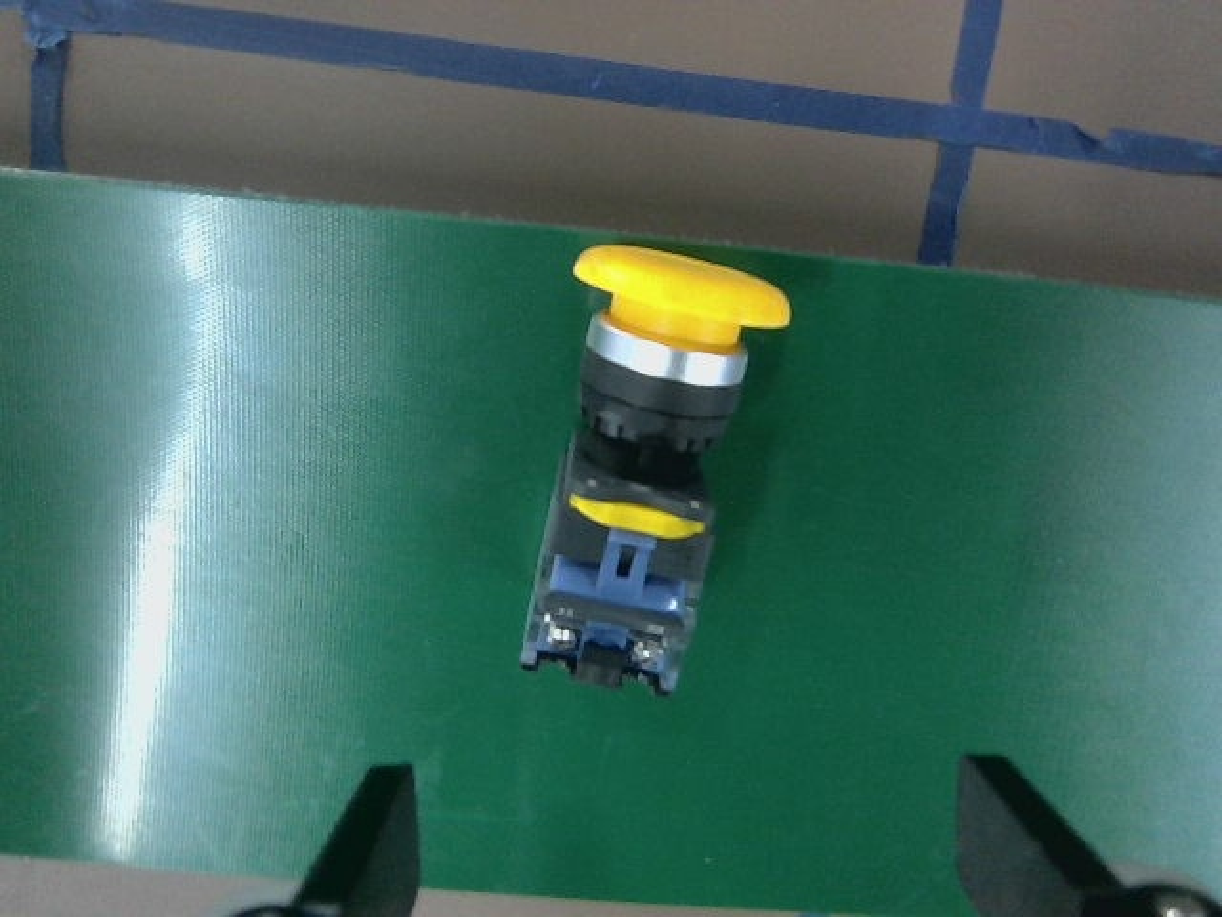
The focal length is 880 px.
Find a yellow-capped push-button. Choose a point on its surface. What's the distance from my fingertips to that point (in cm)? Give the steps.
Where the fingertips would meet: pixel (682, 784), depth ~ 16.0 cm
Yellow-capped push-button: pixel (690, 304), depth ~ 15.3 cm
Forward = object depth - fingertip depth = 15.3 - 16.0 = -0.7 cm
Right of the fingertips ~ 0.1 cm
Down from the fingertips ~ -8.6 cm
Total distance = sqrt(forward**2 + right**2 + down**2) = sqrt((-0.7)**2 + 0.1**2 + (-8.6)**2) = 8.6 cm
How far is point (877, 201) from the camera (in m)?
0.24
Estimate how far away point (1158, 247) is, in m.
0.25
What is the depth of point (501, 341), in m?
0.18
